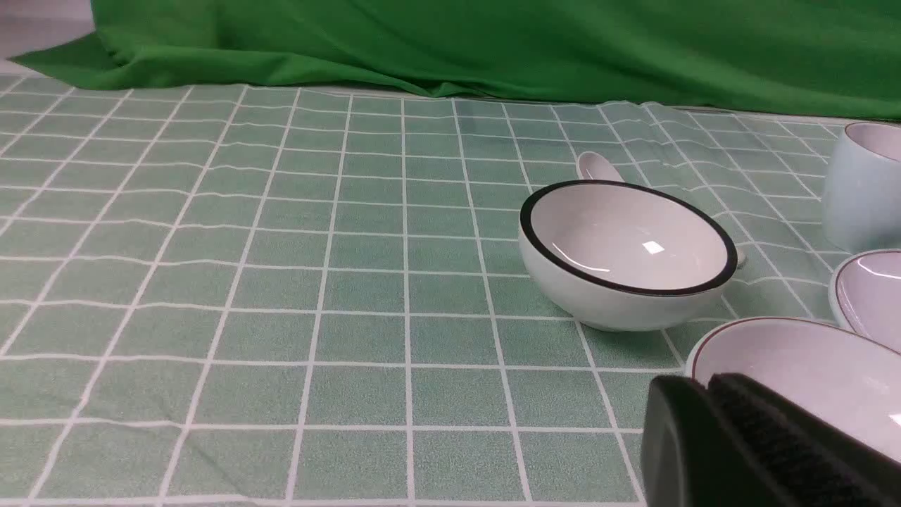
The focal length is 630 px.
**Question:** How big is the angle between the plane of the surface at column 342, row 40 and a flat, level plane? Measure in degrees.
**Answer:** 83

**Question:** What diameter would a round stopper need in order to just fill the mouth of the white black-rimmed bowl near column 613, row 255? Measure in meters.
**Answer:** 0.11

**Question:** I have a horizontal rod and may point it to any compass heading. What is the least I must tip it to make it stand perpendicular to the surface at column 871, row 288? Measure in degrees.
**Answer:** 85

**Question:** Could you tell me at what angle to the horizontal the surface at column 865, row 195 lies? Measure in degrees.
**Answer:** 75

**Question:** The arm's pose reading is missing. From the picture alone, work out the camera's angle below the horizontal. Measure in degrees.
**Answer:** 35

